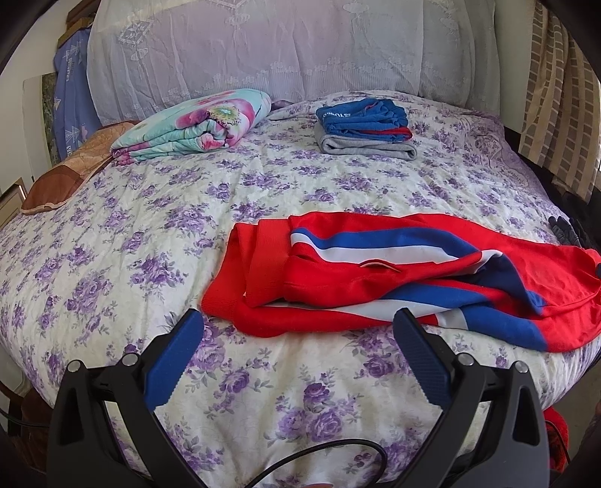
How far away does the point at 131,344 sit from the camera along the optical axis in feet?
0.449

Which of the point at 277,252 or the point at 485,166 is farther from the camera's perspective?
the point at 485,166

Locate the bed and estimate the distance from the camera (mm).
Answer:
(132,244), 226 mm

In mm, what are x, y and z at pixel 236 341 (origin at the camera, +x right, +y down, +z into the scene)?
(-48, 74, 166)

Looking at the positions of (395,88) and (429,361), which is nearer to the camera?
(429,361)

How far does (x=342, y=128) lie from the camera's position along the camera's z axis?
0.457 m

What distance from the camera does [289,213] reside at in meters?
0.302

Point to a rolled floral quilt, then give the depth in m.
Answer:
[195,126], 0.480 m

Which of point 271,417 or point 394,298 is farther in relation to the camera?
point 394,298

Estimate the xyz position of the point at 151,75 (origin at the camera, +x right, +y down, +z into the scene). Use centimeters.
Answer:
(-61.7, -72.4, 62.3)

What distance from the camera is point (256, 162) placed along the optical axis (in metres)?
0.439

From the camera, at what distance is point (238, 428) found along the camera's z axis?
11.3 cm

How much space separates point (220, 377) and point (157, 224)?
217mm

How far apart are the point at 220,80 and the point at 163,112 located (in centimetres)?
27.0

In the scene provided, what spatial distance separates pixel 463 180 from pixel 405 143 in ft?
0.549

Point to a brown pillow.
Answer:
[64,173]

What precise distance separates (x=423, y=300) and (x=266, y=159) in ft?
1.333

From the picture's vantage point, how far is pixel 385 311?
15.5 cm

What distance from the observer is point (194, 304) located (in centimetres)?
18.6

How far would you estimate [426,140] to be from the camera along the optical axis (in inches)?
23.35
